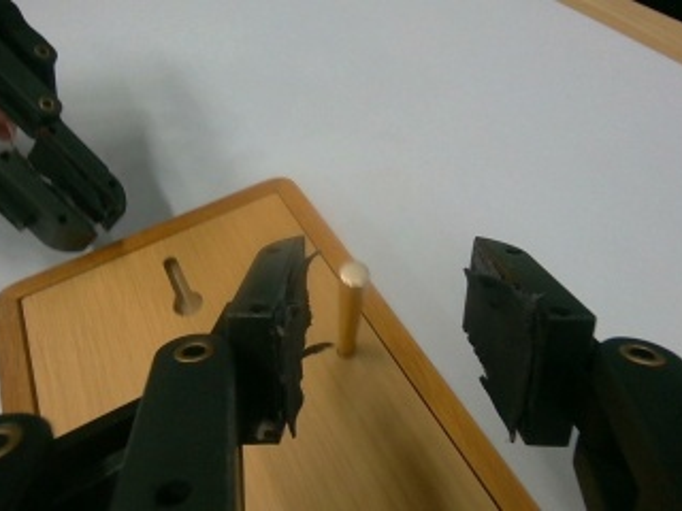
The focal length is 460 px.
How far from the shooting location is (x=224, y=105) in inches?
10.72

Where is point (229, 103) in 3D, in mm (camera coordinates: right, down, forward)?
(-66, -90, 273)

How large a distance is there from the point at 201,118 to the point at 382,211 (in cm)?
12.5

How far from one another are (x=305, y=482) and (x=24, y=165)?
0.138 meters

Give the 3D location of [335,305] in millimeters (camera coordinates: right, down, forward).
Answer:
(-2, 17, 159)

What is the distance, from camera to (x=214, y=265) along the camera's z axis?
172 millimetres

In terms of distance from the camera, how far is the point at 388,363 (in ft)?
0.479

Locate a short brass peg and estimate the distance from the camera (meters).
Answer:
[350, 309], 0.126 meters

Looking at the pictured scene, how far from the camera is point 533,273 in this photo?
77 mm

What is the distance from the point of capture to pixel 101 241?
0.663ft

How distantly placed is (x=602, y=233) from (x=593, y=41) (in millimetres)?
178

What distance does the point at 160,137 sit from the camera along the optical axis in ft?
0.835

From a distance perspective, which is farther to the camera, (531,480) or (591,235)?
(591,235)

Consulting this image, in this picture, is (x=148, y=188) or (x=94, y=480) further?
(x=148, y=188)

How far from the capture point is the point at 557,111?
0.259 metres

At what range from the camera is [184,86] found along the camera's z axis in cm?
28.6

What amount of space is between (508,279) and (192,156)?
20.6 cm

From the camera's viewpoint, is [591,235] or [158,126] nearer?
[591,235]
